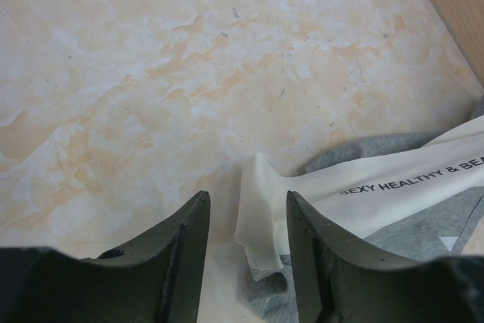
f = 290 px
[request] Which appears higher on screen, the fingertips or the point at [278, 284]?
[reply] The fingertips.
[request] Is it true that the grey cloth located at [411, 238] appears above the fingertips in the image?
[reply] No.
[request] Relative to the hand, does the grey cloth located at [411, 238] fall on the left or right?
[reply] Right.
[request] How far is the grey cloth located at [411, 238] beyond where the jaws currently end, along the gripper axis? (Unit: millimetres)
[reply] Approx. 22 mm.
